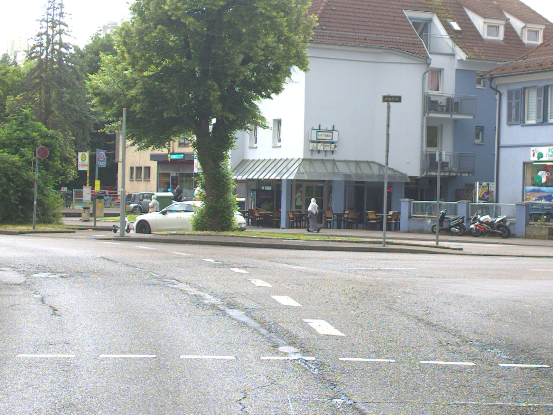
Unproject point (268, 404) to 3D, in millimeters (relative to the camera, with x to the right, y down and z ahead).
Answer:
(-55, 1374, 8332)

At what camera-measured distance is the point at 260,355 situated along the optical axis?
10.7 meters

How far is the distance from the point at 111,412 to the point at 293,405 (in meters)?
1.27

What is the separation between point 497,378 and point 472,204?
40.9m

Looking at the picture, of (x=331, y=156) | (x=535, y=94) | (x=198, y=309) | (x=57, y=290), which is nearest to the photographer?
(x=198, y=309)

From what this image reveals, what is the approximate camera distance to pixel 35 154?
44.2 metres

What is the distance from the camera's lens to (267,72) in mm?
38738

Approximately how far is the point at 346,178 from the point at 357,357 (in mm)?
46709

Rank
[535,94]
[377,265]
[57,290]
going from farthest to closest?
[535,94]
[377,265]
[57,290]

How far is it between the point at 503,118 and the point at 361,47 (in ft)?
31.2

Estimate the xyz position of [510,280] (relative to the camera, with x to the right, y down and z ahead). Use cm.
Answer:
(447, 139, 2255)

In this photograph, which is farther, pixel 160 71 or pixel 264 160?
pixel 264 160

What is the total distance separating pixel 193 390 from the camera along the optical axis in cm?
886

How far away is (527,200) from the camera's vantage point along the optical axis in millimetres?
53429

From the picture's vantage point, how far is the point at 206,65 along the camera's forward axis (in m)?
36.2

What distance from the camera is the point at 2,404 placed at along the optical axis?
813cm

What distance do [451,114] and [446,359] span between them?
48476 millimetres

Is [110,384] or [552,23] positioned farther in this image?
[552,23]

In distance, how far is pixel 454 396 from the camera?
28.7 ft

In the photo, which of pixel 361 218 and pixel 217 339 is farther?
pixel 361 218

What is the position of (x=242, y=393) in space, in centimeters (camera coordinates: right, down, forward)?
(-26, 137, 876)

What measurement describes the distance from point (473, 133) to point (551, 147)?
9.29 meters

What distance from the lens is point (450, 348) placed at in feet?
38.8
